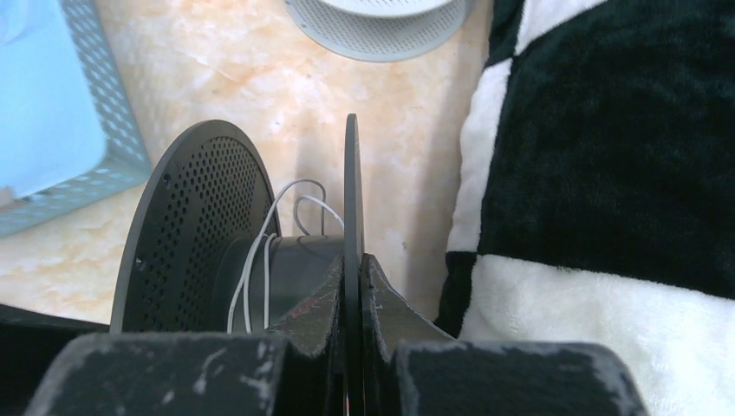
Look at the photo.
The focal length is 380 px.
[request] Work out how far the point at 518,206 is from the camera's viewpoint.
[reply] Relative to the camera, the point at 518,206 sits at a depth of 20.8 cm.
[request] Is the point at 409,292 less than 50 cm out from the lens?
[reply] yes
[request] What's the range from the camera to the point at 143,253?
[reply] From the viewpoint of this photo, the point at 143,253 is 11.6 cm away.
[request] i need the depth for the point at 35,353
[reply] From where the picture was taken, the point at 35,353 is about 13.3 cm away.
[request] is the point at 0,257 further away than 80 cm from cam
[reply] no
